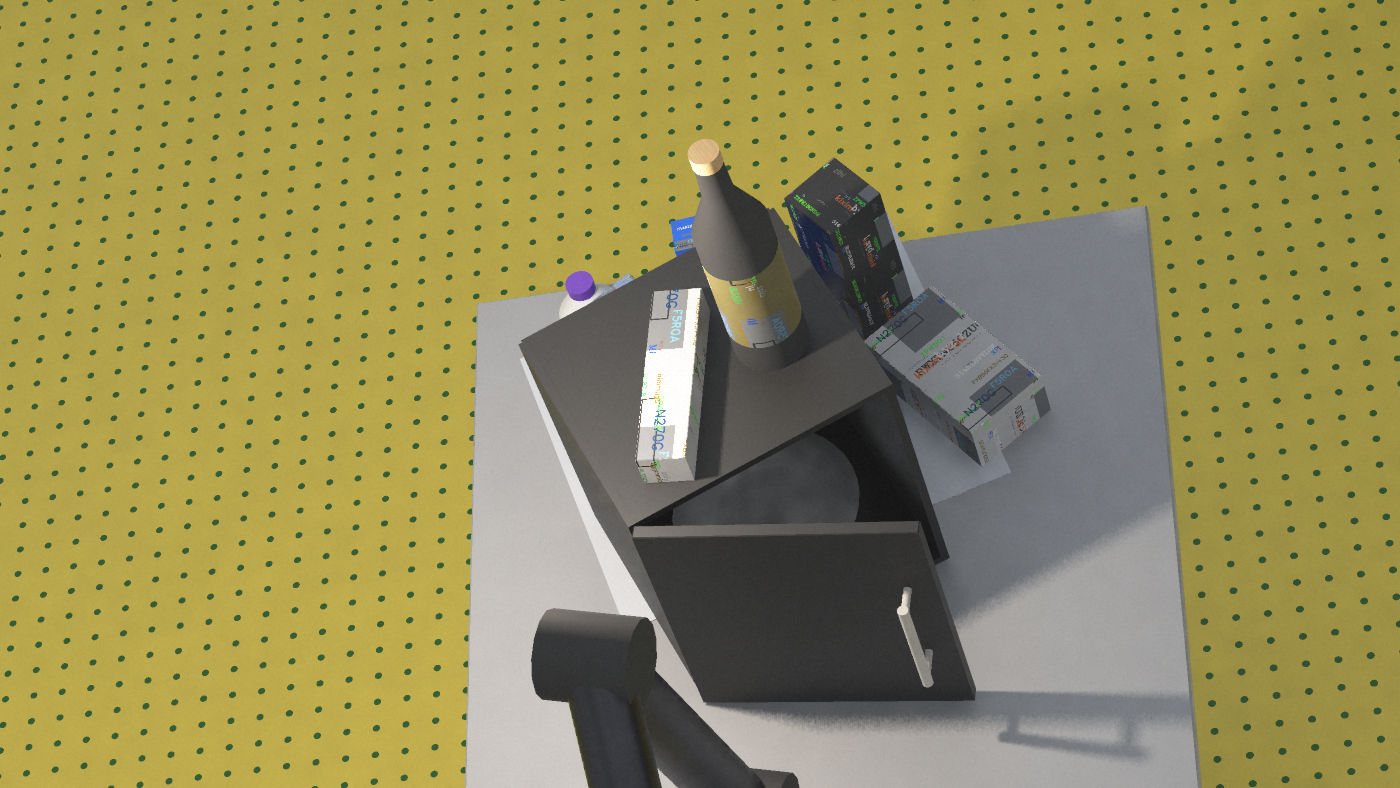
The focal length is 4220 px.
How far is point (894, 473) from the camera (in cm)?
431.5
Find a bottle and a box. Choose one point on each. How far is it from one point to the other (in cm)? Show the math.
Bottle: at (745, 267), depth ≈ 397.4 cm
Box: at (850, 245), depth ≈ 436.7 cm
Offset in the image plane ≈ 11.8 cm
Depth offset = 436.7 - 397.4 = 39.3 cm
Straight-line distance = sqrt(offset in the image plane^2 + depth offset^2) = sqrt(11.8^2 + 39.3^2) = 41.0 cm
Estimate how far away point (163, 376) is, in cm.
552.0
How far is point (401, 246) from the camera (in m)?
5.55
